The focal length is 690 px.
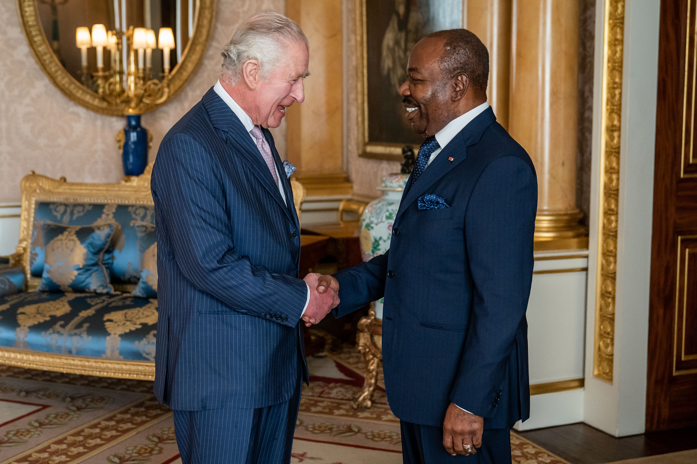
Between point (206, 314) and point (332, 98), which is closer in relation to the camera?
point (206, 314)

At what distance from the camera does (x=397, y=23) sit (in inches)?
199

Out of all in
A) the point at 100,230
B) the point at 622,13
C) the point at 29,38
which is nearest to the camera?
the point at 622,13

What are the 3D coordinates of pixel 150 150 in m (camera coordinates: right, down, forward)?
(-1.60, -0.66, 5.56)

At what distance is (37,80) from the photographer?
17.5 feet

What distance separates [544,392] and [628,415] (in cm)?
40

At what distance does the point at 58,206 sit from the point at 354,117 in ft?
8.29

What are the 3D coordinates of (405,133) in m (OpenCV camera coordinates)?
(0.42, -0.73, 5.06)

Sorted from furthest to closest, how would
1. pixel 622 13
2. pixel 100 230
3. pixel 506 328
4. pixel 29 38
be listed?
pixel 29 38
pixel 100 230
pixel 622 13
pixel 506 328

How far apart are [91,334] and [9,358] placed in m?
0.55

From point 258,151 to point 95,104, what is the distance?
13.6 ft

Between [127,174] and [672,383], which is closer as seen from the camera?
[672,383]

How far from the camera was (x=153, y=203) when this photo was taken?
171 inches

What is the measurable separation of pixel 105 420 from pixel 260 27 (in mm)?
2577

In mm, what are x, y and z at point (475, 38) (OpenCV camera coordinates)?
(313, -476, 1696)

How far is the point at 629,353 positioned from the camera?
10.7 feet

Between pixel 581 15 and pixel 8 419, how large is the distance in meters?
3.62

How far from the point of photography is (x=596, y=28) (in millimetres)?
3250

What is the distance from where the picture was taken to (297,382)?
1960mm

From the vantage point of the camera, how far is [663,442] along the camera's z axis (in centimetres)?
323

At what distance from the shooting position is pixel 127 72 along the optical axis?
17.5ft

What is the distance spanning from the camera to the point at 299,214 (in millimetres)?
4512

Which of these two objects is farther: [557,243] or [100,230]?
[100,230]
